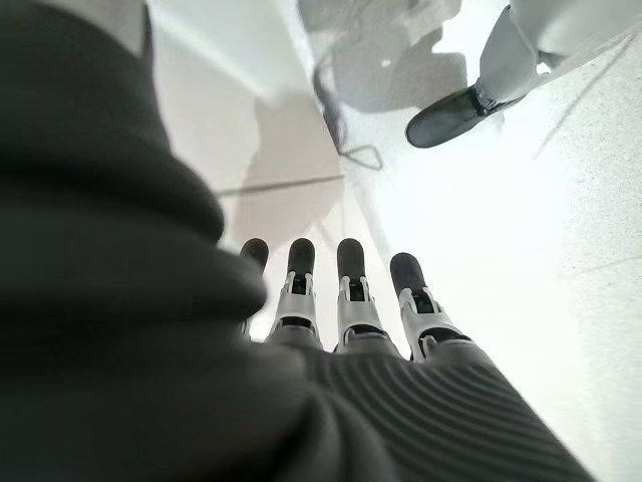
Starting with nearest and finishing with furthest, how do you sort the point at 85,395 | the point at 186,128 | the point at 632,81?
the point at 85,395 → the point at 186,128 → the point at 632,81

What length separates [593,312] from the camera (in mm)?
499

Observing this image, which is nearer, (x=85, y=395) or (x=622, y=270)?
(x=85, y=395)

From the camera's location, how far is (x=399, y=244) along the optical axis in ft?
1.88

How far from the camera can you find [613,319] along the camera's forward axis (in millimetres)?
491

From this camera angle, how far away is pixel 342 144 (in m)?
0.56

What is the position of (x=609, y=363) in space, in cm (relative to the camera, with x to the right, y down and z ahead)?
(54.5, 21.0, 50.8)

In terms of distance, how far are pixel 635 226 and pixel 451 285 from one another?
27.9cm

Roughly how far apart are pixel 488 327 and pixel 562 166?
0.985ft

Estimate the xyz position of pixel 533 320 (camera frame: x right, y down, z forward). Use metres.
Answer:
(0.423, 0.139, 0.533)

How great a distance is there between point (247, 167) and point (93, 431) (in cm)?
20.1

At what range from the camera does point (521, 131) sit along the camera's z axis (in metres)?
0.47

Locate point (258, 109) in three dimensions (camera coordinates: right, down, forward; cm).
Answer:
(-3.5, -12.3, 27.5)

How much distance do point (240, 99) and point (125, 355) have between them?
245 millimetres

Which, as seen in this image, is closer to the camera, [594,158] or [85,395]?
[85,395]

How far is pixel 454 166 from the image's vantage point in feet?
1.69

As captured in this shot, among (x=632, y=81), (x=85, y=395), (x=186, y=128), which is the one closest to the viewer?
(x=85, y=395)

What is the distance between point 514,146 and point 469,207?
0.11 meters

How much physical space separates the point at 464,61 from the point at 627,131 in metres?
0.26

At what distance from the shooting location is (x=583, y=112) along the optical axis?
17.26 inches

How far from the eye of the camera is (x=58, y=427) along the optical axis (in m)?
0.04

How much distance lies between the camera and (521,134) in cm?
47.5
